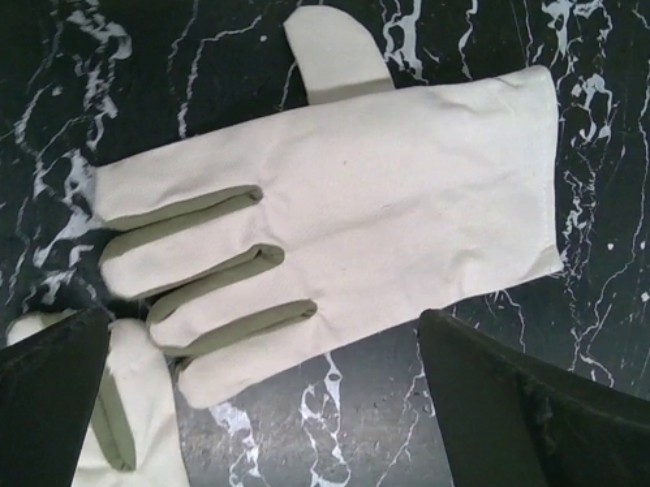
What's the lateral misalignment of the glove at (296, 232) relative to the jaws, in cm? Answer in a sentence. The arm's lateral step to align the jaws with the glove at (296, 232) is 1.6 centimeters right.
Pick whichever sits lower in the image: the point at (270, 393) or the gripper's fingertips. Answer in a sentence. The point at (270, 393) is lower in the image.
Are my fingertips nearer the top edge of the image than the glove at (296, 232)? No.
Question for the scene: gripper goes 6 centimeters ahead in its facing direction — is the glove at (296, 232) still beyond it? Yes
